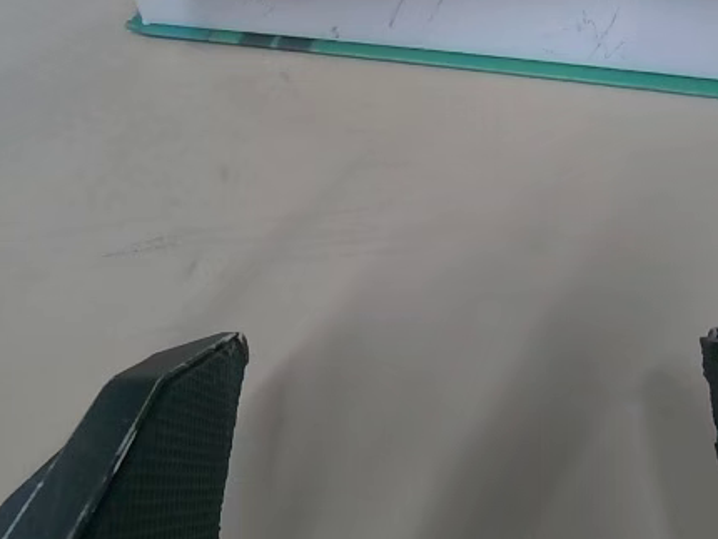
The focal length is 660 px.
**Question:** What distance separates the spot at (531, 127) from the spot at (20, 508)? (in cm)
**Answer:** I'd say 14.0 cm.

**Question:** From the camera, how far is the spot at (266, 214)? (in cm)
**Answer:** Somewhere near 15.7 cm.

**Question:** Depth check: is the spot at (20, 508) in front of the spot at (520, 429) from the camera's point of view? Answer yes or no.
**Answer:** Yes.

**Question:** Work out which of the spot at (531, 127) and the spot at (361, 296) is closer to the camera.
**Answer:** The spot at (361, 296) is nearer.

